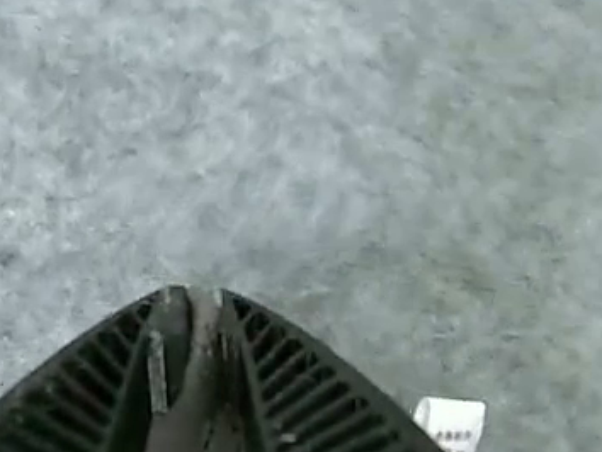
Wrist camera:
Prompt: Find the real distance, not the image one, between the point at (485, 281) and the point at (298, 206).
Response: ~4.4 centimetres

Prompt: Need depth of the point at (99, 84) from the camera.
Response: ~13.8 centimetres

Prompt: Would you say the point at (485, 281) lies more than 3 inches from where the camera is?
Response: yes

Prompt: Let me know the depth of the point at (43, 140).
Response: ~13.7 centimetres

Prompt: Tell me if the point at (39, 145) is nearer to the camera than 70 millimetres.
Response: no

